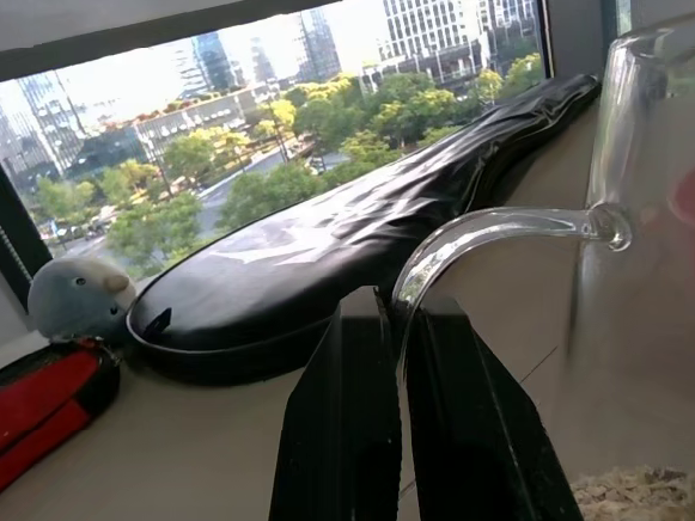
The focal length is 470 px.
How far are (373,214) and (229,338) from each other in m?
0.142

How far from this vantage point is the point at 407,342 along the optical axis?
0.084 metres

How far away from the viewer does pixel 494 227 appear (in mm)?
91

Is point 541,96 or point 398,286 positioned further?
point 541,96

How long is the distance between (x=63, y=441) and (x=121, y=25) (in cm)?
66.2

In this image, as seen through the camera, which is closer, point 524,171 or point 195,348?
point 195,348

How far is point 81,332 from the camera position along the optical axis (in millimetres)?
305

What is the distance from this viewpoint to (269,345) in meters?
0.249

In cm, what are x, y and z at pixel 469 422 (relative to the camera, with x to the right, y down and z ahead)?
(1.6, 2.1, 6.1)

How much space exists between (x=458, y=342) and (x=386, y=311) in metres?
0.018

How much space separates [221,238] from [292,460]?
0.371 metres

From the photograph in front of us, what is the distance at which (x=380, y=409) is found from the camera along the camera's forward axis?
0.205 ft

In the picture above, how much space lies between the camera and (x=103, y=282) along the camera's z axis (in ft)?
1.023

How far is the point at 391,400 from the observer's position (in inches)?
2.51

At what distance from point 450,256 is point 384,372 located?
1.25 inches

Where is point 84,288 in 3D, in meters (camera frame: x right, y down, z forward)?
(-0.174, 0.019, 0.307)

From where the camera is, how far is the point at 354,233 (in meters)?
0.318

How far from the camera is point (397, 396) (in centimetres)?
6.5

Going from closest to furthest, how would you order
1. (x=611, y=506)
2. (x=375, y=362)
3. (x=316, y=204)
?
(x=375, y=362) → (x=611, y=506) → (x=316, y=204)

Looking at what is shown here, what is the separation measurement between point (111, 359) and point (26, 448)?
6.3 cm

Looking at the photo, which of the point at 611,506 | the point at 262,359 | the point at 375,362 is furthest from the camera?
the point at 262,359

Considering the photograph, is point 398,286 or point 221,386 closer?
point 398,286

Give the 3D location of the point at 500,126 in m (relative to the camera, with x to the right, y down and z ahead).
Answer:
(0.146, -0.128, 0.446)
